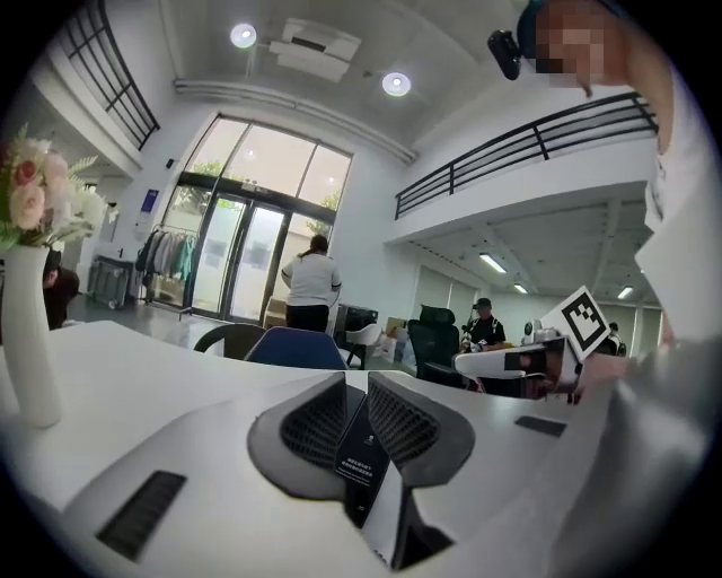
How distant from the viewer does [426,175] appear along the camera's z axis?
3108 mm

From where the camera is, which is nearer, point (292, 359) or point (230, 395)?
point (230, 395)

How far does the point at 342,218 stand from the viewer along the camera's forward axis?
3.46m

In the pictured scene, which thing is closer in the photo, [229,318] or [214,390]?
[214,390]

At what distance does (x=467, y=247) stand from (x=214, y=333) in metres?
4.38

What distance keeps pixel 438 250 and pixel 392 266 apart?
136.6 cm

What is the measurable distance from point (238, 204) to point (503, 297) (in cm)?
757.6

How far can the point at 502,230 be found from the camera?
2.35m

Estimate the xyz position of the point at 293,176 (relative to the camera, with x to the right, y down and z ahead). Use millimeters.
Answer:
(-1382, -2476, 3199)

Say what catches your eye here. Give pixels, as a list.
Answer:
- handset [362,450]

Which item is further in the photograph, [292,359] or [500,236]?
[500,236]

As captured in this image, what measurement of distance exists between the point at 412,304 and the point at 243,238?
161.68 inches

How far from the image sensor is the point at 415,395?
0.07 metres

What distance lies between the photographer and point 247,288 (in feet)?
9.69

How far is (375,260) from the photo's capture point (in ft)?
12.41

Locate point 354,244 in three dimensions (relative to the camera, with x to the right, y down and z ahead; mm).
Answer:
(-54, -979, 3585)

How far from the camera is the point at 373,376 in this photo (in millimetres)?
96

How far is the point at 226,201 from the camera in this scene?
2.67 metres
